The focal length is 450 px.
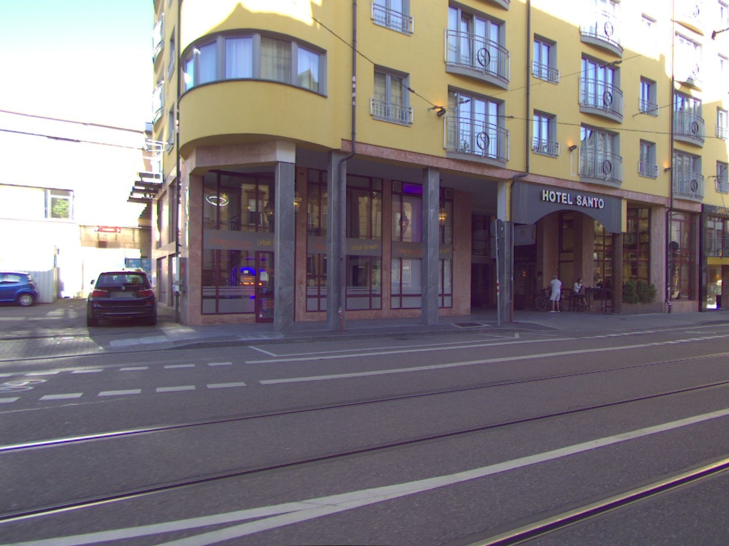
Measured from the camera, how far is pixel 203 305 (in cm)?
1358

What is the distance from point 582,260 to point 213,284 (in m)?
17.7

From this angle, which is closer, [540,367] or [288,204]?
[540,367]

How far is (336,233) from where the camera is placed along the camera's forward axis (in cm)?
1290

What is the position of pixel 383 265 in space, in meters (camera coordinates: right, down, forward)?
(0.72, -0.27, 17.08)

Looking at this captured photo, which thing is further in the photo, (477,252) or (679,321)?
(477,252)

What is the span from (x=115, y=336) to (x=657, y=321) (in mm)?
18007

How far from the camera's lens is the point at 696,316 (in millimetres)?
18824

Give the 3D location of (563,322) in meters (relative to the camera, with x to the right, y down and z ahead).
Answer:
(6.94, 1.69, 16.03)

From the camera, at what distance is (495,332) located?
1346cm

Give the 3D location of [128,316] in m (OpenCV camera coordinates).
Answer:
(-6.81, 1.20, 12.60)

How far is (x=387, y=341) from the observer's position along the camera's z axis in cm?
1139

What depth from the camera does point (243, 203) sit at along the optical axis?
70.5 feet

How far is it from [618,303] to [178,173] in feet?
61.1

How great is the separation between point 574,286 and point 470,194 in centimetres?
698

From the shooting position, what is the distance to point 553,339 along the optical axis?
466 inches

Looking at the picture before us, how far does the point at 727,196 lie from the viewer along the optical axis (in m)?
25.4

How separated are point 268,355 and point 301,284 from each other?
6360mm

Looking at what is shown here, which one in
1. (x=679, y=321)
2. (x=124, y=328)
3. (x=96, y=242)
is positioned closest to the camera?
(x=124, y=328)

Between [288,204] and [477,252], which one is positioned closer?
[288,204]

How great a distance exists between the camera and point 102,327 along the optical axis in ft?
39.9

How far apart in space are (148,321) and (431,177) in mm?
9915

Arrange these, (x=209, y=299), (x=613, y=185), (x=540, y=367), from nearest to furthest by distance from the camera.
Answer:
(x=540, y=367) < (x=209, y=299) < (x=613, y=185)
